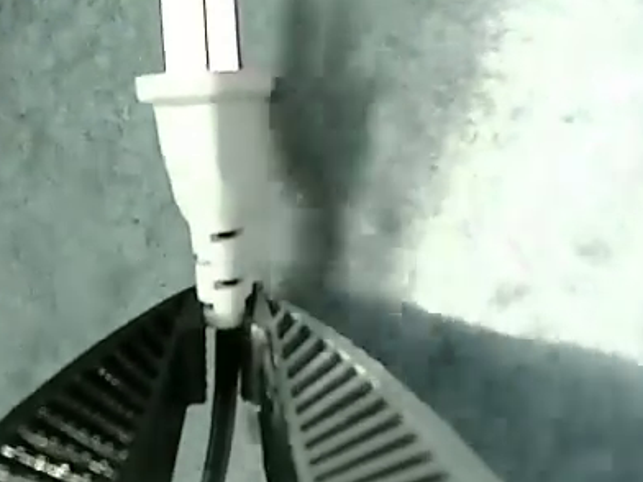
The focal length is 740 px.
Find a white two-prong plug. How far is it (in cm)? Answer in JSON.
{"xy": [209, 143], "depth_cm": 11.0}
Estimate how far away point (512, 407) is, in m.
0.11
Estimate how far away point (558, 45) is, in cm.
10.4
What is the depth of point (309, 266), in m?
0.13
